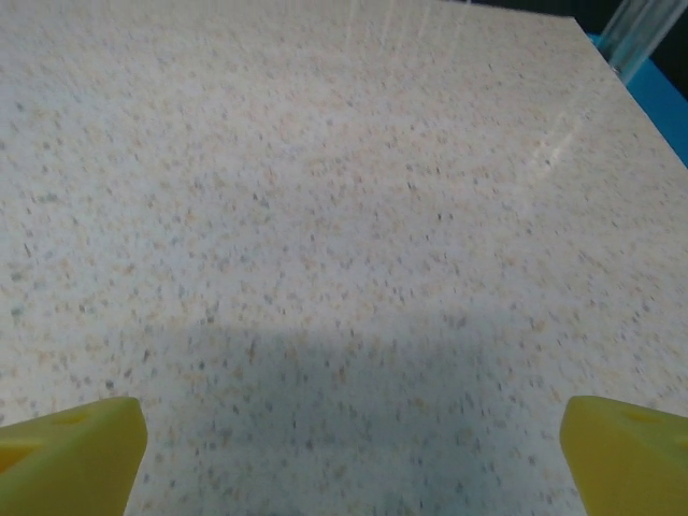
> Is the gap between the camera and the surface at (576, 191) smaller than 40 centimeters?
Yes.
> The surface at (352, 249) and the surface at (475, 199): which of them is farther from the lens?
surface at (475, 199)
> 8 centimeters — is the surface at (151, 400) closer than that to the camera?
No.
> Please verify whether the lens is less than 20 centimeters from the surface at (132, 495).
Yes.
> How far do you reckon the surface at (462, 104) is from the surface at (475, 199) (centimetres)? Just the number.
9.4
